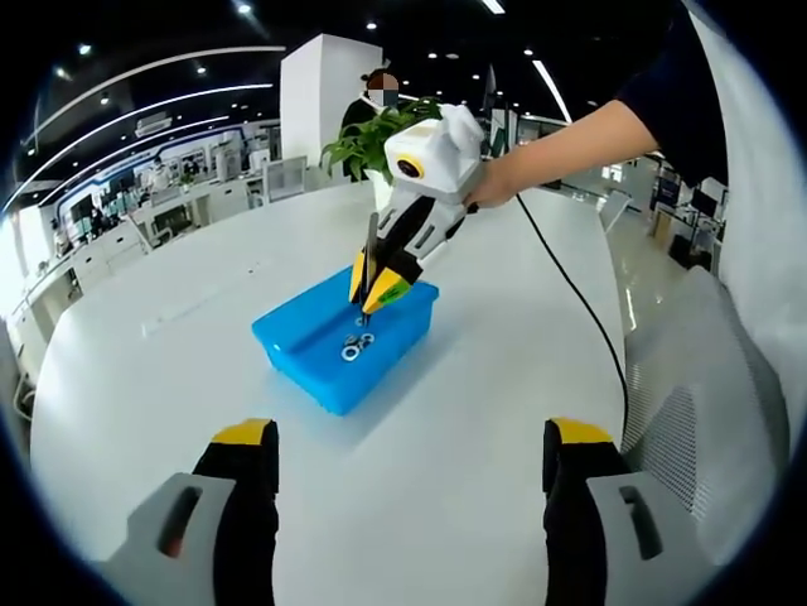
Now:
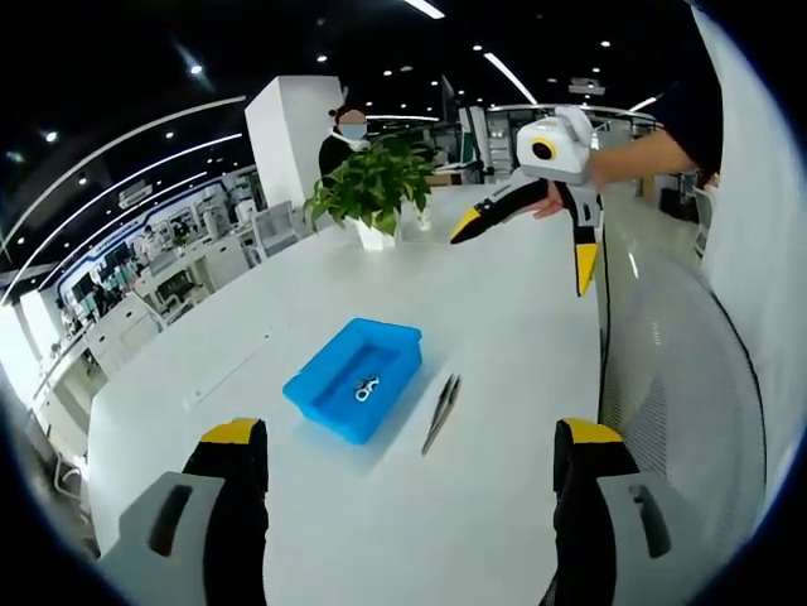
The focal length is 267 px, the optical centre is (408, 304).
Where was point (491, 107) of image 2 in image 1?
[525, 115]
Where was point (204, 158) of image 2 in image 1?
[230, 102]
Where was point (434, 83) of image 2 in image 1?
[475, 77]
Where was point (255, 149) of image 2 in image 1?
[282, 103]
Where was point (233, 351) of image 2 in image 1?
[210, 282]
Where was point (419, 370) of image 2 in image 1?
[424, 337]
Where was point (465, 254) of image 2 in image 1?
[485, 234]
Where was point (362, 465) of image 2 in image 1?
[341, 441]
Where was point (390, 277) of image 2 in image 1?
hidden
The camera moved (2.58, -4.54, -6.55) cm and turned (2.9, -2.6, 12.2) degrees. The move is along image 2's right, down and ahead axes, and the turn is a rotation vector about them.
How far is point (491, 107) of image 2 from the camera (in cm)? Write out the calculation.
Same point in image 1: (525, 115)
Lens distortion: too large to triangulate
Estimated depth ~ 431.6 cm
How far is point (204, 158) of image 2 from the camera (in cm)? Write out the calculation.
Same point in image 1: (230, 102)
Lens distortion: too large to triangulate
Estimated depth ~ 380.2 cm
